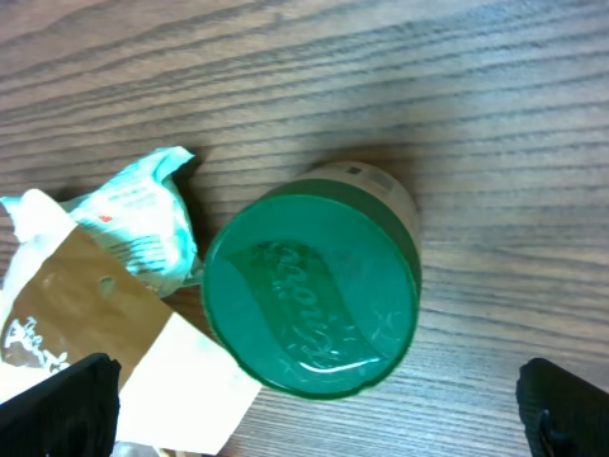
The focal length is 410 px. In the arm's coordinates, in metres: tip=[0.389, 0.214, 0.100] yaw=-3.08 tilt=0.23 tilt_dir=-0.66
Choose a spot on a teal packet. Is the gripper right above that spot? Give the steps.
Teal packet: pixel (131, 215)
Going straight down, the gripper lands at: (344, 323)
Gap right in the picture ≈ -0.103 m
Gap up in the picture ≈ 0.014 m
Picture right, in the arm's axes = (cos(yaw), sin(yaw)) = (cos(-3.08), sin(-3.08)) = (-0.998, -0.062)
Picture up, in the arm's axes = (-sin(yaw), cos(yaw)) = (0.062, -0.998)
Move = gap right * picture right + gap up * picture up = -0.103 * (-0.998, -0.062) + 0.014 * (0.062, -0.998) = (0.104, -0.008) m
New position = tip + move = (0.389, 0.214) + (0.104, -0.008) = (0.493, 0.206) m
Distance to move = sqrt(0.104^2 + (-0.008)^2) = 0.104 m
Lined up (within 0.02 m)? 0.104 >= 0.02, so no
